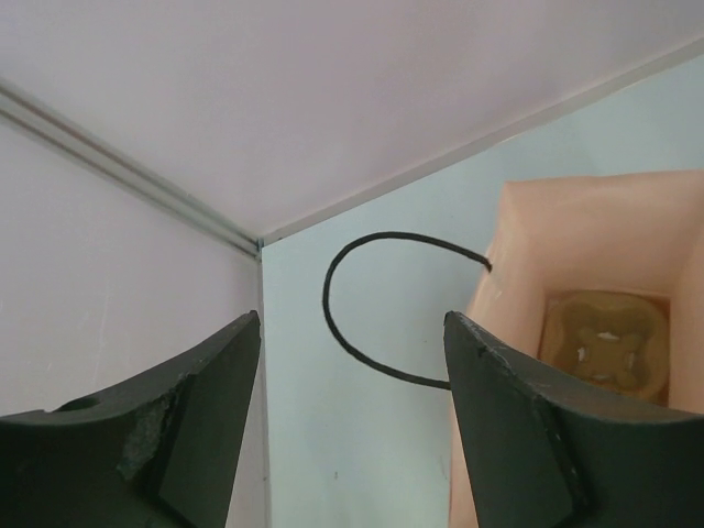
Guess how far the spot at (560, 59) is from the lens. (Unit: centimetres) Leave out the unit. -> 51.3
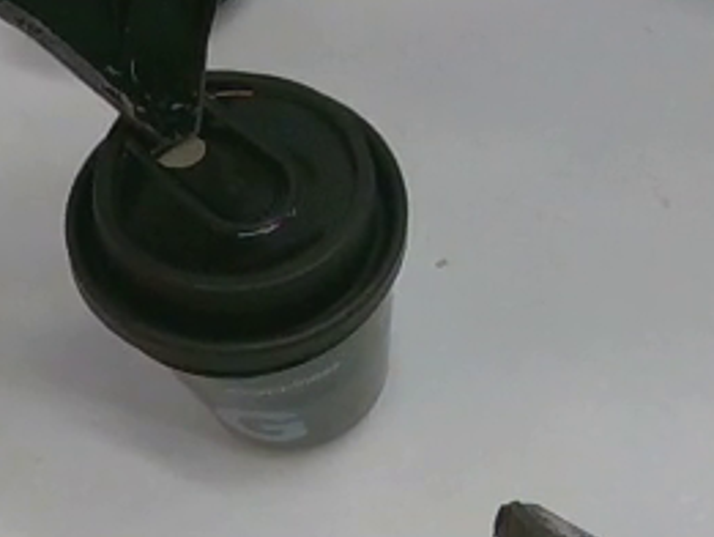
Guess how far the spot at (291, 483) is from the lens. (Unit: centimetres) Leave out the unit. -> 36.1
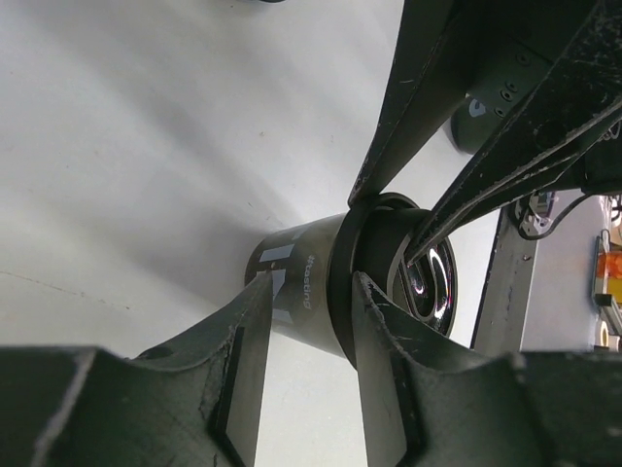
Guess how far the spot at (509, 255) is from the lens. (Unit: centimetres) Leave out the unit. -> 50.5
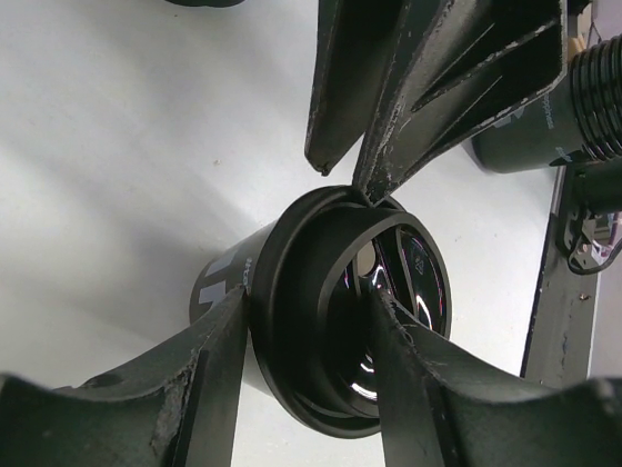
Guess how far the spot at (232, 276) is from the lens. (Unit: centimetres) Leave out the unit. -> 18.0
